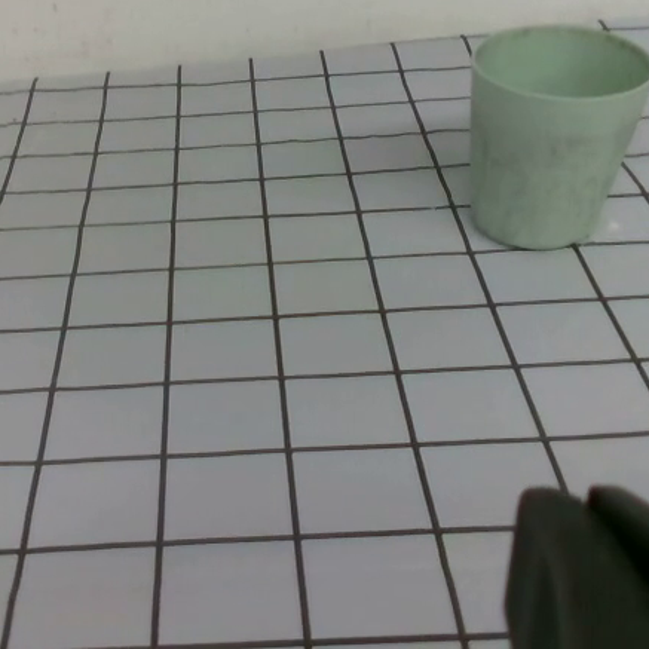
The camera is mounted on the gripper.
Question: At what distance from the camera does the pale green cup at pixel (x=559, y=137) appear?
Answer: About 36.6 cm

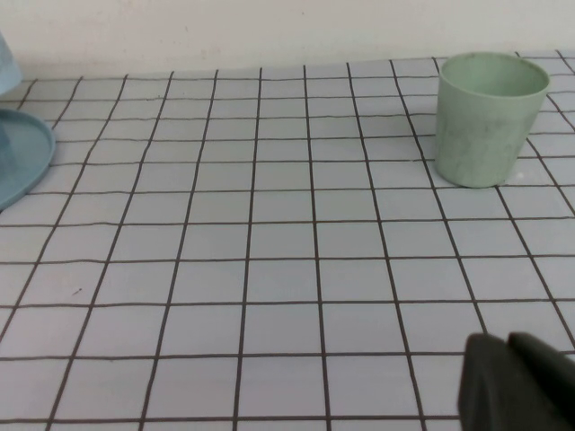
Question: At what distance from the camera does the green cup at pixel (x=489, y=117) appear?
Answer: About 36.4 cm

